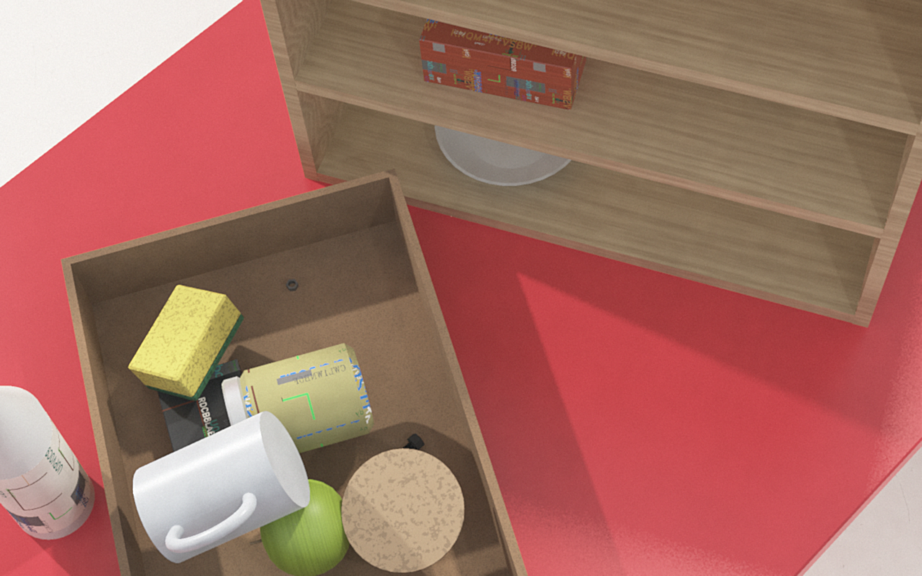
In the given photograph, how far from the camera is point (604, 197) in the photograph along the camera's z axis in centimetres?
143.8

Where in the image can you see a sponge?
[186,342]

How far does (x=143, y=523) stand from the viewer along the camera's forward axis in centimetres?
119.0

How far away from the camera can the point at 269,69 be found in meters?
1.55

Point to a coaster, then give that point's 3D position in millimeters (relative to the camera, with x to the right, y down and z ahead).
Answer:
(403, 510), at (-46, 175, 1242)

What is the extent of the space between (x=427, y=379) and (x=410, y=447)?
0.227 feet

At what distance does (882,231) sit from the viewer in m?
1.25

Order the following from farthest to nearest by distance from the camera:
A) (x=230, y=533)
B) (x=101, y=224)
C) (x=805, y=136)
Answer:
(x=101, y=224), (x=805, y=136), (x=230, y=533)

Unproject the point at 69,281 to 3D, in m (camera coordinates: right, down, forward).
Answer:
(-0.336, -0.006, 1.354)

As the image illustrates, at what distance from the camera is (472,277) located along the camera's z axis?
4.660 ft

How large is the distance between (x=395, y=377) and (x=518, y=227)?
0.594 feet

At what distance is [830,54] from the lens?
45.39 inches

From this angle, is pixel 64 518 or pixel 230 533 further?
pixel 64 518

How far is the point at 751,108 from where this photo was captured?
1.31m

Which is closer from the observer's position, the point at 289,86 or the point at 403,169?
the point at 289,86

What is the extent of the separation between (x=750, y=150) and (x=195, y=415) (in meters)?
0.51

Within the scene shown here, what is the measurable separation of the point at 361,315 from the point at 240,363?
11.5 centimetres

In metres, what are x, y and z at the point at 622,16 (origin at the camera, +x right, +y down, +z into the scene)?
(0.121, -0.203, 1.181)

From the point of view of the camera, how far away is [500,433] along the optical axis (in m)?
1.34
